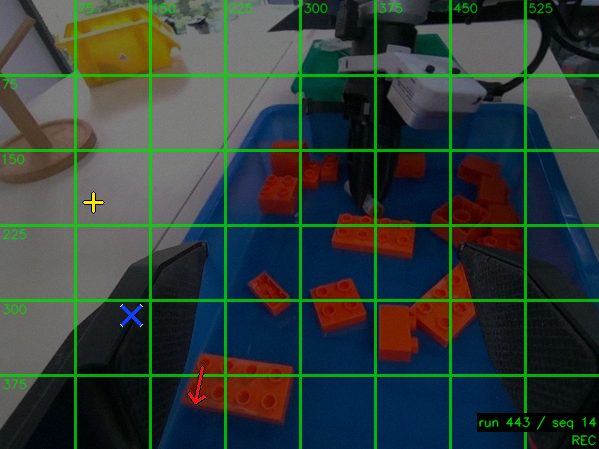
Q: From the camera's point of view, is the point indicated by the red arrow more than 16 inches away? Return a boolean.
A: false
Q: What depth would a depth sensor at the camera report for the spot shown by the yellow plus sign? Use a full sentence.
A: The depth of the spot shown by the yellow plus sign is 15.7 inches.
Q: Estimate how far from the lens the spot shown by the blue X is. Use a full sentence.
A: The spot shown by the blue X sits 2.5 inches from the camera.
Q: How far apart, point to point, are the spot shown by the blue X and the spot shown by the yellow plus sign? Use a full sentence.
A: The spot shown by the blue X and the spot shown by the yellow plus sign are 15.5 inches apart.
